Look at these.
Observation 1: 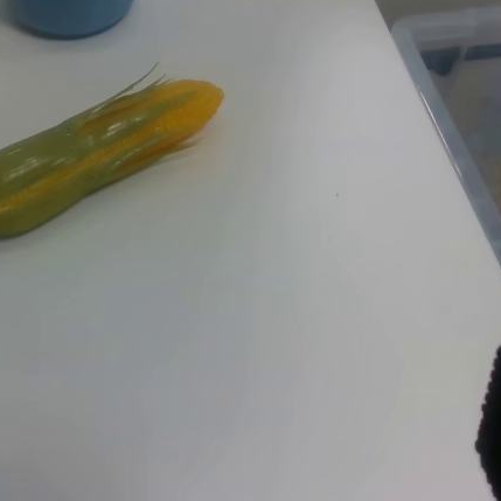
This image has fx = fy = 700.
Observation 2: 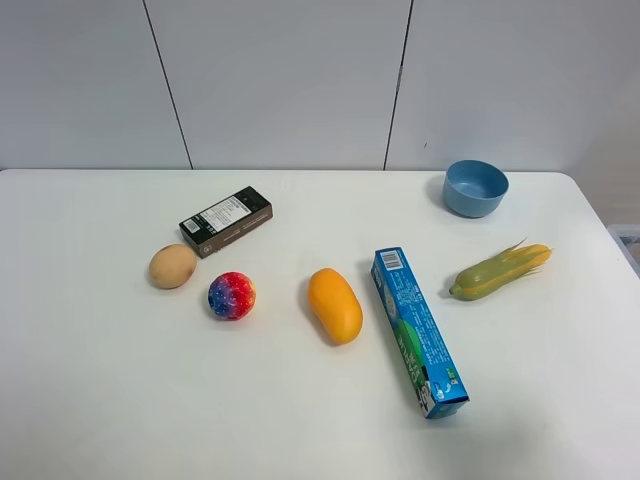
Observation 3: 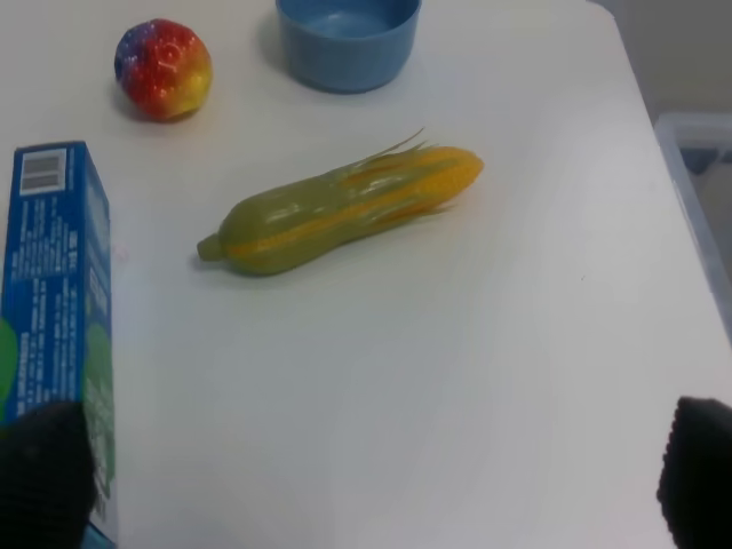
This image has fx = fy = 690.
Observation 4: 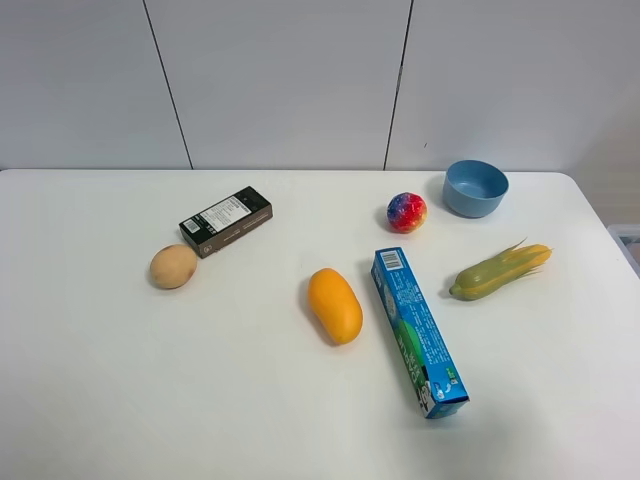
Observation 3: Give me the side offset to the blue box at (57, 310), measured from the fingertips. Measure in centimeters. left: 15.8 centimetres
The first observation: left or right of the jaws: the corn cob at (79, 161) left
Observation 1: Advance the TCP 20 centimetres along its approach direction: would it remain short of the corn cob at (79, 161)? yes
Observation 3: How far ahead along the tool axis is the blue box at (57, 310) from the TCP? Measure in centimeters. approximately 22.1 centimetres
